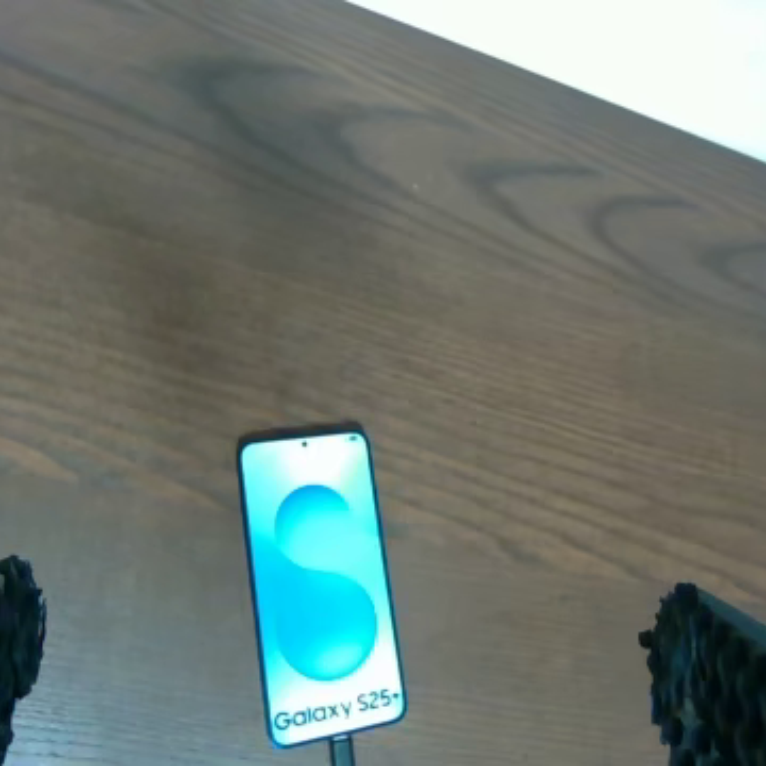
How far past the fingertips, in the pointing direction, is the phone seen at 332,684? roughly 18.2cm
